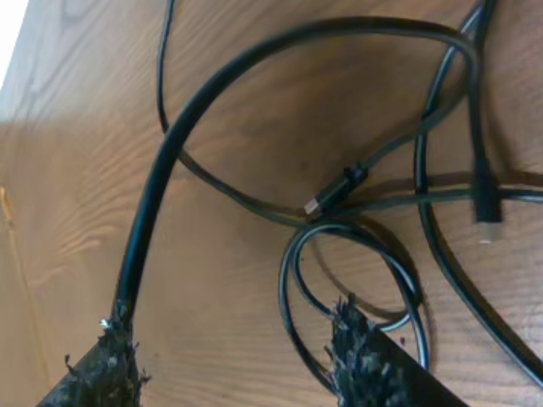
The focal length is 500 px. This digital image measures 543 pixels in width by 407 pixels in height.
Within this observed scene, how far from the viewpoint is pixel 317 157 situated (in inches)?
10.99

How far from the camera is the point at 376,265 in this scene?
262 millimetres

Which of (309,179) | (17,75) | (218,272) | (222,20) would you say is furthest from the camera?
(17,75)

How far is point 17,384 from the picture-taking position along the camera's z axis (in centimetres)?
85.1

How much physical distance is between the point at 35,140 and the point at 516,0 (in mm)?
683

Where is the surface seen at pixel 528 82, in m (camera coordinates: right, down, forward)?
(0.095, -0.045, 0.192)

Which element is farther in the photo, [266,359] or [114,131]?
[114,131]

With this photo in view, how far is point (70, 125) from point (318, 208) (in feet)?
1.35

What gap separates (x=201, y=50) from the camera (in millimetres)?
346

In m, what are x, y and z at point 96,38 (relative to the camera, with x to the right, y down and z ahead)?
(-0.177, -0.167, 0.478)

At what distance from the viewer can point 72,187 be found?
1.999ft

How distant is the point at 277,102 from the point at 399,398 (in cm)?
24.4

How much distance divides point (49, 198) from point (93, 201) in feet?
0.60

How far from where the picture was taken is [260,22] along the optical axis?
11.59 inches

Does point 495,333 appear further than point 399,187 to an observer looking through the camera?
No

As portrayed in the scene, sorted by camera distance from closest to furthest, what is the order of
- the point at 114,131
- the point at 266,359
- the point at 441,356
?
the point at 441,356, the point at 266,359, the point at 114,131

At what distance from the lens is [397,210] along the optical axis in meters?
0.25

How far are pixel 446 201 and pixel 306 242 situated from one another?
0.09 meters

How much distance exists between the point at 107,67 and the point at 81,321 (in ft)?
1.23

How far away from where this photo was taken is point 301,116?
283 mm

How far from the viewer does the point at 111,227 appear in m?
0.53

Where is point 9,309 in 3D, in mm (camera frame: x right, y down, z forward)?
(-487, 198, 875)
